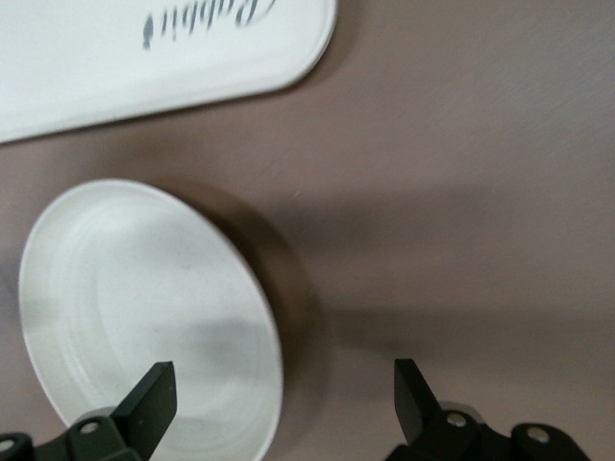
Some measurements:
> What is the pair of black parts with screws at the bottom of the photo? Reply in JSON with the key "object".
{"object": "gripper fingers"}
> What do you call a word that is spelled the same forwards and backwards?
A word that reads the same in both directions is called a palindrome.
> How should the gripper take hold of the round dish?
Close the fingers gently on either side of its rim and lift it slowly and level.
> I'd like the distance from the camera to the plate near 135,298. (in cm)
24.8 cm
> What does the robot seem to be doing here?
It seems to be reaching for a round white dish, with its gripper open around the near rim.
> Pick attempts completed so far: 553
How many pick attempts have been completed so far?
So far, 553 pick attempts have been completed.
